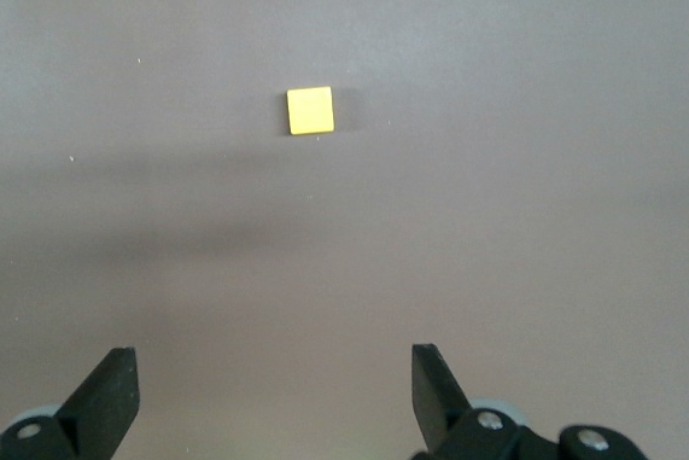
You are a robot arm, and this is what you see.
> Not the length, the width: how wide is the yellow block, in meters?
Close to 0.050 m.
